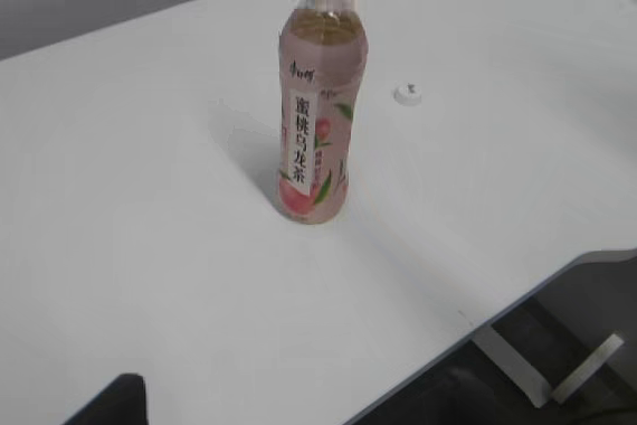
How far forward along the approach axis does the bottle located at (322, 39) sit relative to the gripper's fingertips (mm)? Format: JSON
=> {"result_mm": 280}
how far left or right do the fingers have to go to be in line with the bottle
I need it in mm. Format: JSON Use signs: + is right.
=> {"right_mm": 24}
